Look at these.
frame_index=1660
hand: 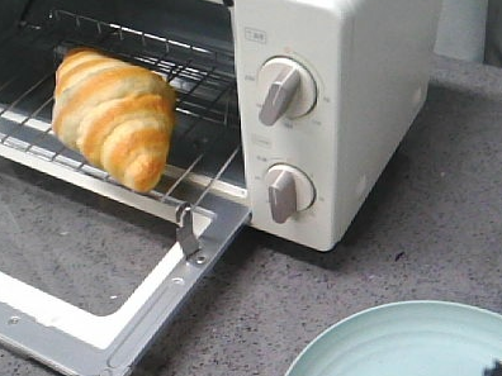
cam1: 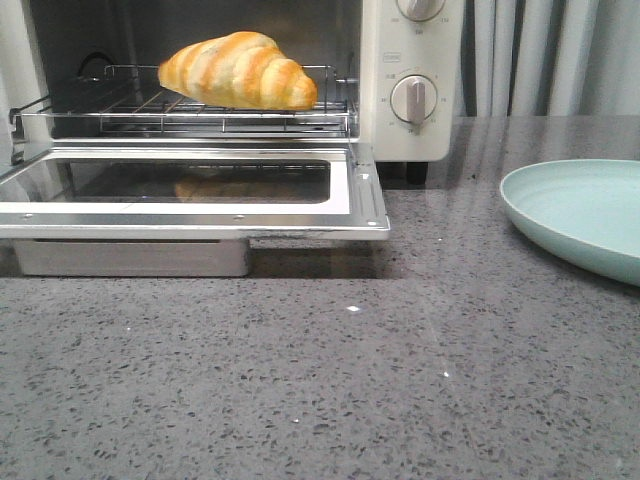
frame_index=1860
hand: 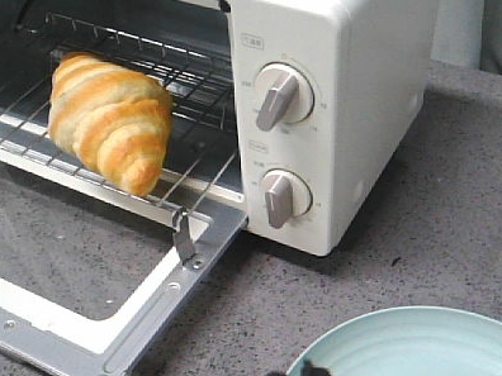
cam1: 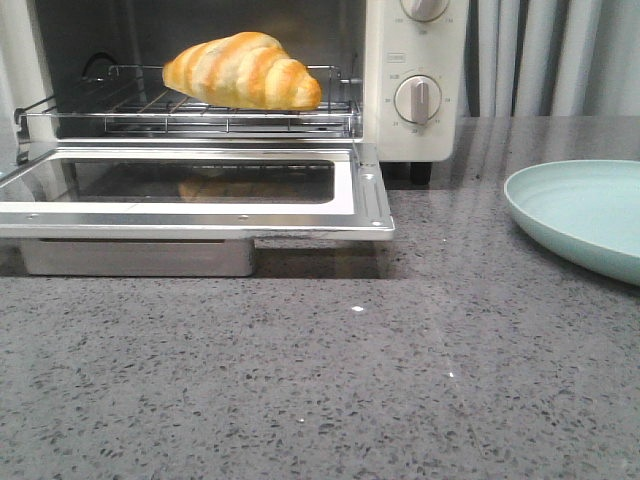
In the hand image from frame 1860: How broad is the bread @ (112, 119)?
8.0 cm
